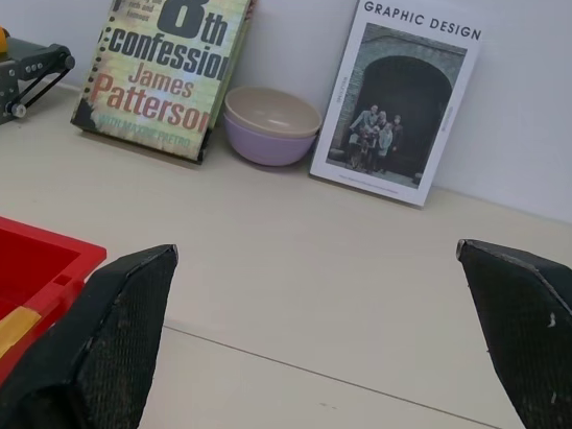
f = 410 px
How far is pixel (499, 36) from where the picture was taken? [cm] 57.0
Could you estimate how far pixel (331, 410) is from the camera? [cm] 28.8
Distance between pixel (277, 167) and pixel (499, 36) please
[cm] 35.6
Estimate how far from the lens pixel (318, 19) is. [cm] 58.5
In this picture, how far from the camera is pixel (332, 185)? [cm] 59.0
